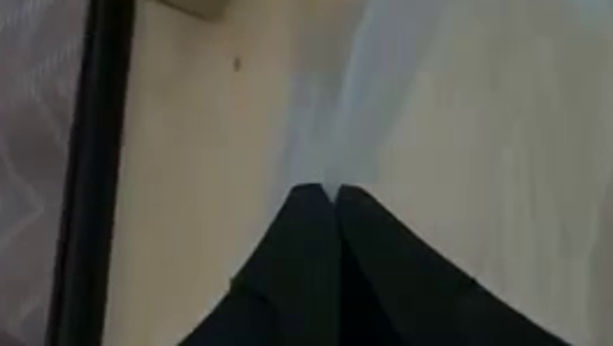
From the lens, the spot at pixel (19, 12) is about 103 centimeters away.
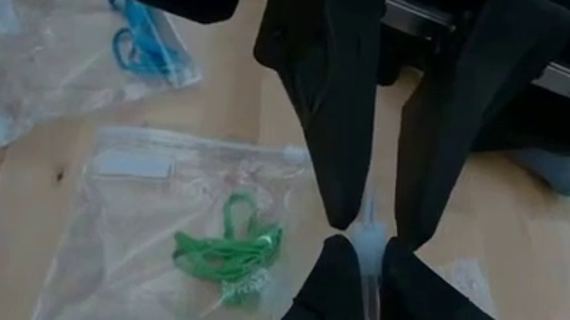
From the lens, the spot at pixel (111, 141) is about 35 centimeters away.
